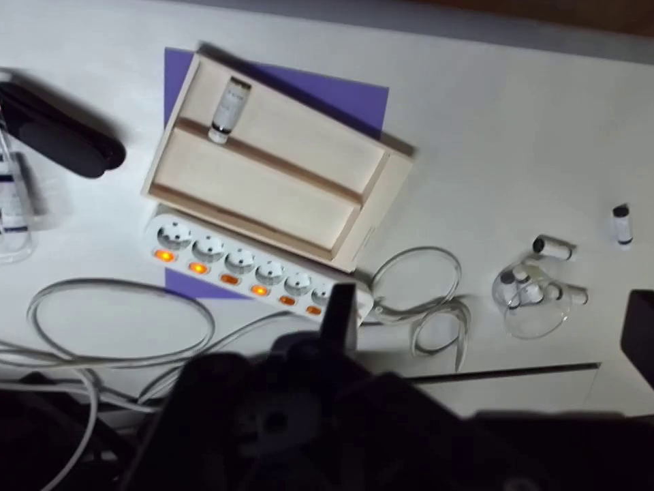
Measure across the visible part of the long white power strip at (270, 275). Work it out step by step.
Real size ≈ 31.3 cm
Endpoints: (146, 230), (369, 311)
Size in pixels = √((369 − 146)² + (311 − 230)²) = 237 px
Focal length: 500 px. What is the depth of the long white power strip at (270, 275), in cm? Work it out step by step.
Depth = focal length × real size / size in pixels = 500 × 31.3 / 237 = 66.0 cm
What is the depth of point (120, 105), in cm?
55.2
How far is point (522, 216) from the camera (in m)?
0.774
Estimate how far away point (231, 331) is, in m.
0.737
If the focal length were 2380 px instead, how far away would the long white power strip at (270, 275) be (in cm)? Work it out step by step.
Depth = focal length × real size / size in pixels = 2380 × 31.3 / 237 = 314.3 cm
